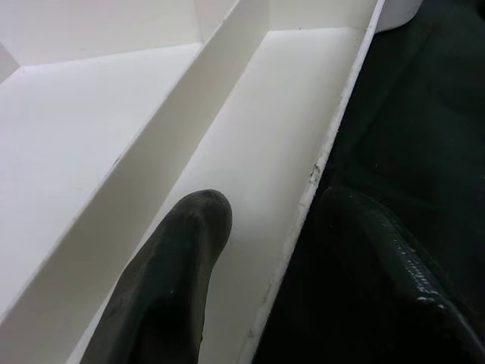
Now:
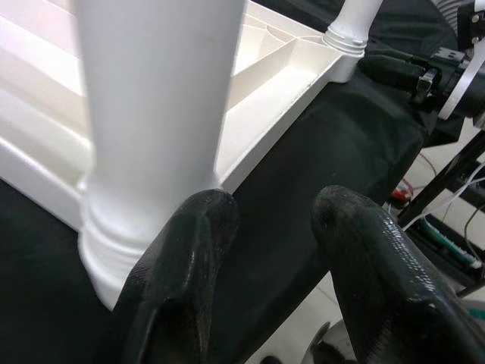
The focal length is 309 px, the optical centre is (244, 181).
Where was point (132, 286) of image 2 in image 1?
on the gripper
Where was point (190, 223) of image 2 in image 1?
on the gripper
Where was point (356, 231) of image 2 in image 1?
on the gripper
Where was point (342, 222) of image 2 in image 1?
on the gripper
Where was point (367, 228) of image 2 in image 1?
on the gripper
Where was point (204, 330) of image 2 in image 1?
on the gripper
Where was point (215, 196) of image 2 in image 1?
on the gripper
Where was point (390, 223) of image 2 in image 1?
on the gripper
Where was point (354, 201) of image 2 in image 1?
on the gripper
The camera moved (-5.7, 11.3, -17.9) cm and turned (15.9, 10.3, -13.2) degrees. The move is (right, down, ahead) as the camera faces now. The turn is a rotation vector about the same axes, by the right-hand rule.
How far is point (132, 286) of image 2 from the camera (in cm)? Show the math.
Same point in image 1: it moves with the camera, so can't triangulate
Depth by eye ≈ 6.0 cm
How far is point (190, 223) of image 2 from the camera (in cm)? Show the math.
Same point in image 1: it moves with the camera, so can't triangulate
Depth by eye ≈ 7.1 cm
